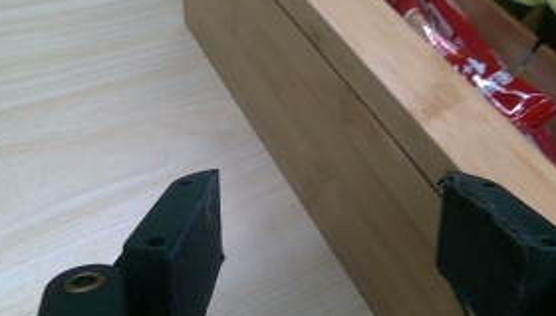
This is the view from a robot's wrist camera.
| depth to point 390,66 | 12 centimetres |
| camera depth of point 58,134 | 20 centimetres |
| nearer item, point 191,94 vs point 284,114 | Point 284,114 |
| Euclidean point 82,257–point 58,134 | 6 centimetres |
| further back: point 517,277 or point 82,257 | Point 82,257 |
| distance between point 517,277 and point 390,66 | 7 centimetres |
